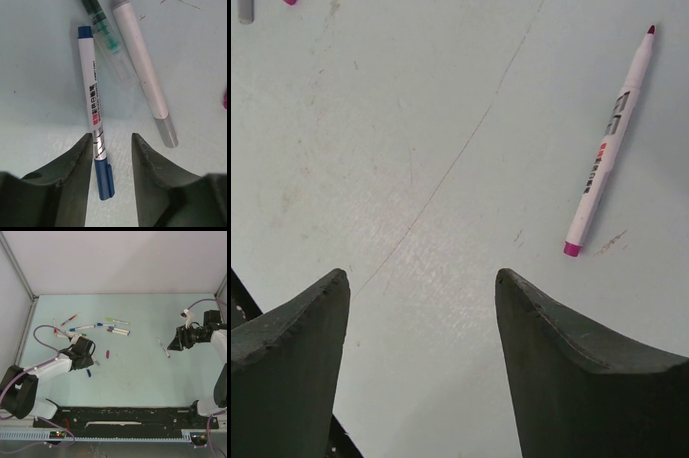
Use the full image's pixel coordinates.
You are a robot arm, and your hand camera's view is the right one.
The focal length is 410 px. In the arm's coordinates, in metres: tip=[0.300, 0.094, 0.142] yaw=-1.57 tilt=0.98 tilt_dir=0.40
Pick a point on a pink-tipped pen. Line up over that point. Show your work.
Pink-tipped pen: at (608, 143)
Going straight down, the gripper lands at: (529, 254)
Error right in the picture ≈ 0.049 m
Error up in the picture ≈ 0.065 m
Picture right, in the arm's axes = (cos(yaw), sin(yaw)) = (cos(-1.57), sin(-1.57)) = (0.001, -1.000)
Picture up, in the arm's axes = (-sin(yaw), cos(yaw)) = (1.000, 0.001)
Move = error right × picture right + error up × picture up = 0.049 × (0.001, -1.000) + 0.065 × (1.000, 0.001) = (0.065, -0.049) m
New position = tip + move = (0.300, 0.094) + (0.065, -0.049) = (0.365, 0.045) m
Distance to move = √(0.065² + (-0.049)²) = 0.081 m
Already lined up (within 0.02 m)? 0.081 ≥ 0.02, so no
